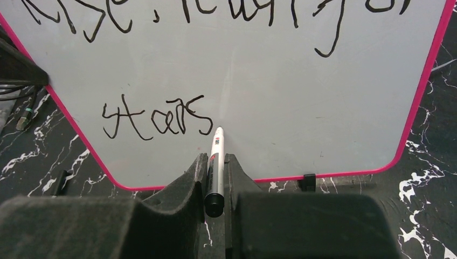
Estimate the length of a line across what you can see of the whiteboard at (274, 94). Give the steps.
Real size ≈ 34.7 cm
Edges: (52, 94), (421, 94)
Size in pixels = 421 − 52 = 369 px
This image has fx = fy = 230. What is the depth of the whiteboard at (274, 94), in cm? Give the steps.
Depth = focal length × real size ÷ size in pixels = 230 × 34.7 ÷ 369 = 21.6 cm
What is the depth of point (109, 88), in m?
0.222
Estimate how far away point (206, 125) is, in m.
0.242
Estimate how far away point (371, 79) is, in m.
0.200
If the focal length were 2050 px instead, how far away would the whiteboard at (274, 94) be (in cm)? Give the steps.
Depth = focal length × real size ÷ size in pixels = 2050 × 34.7 ÷ 369 = 192.8 cm
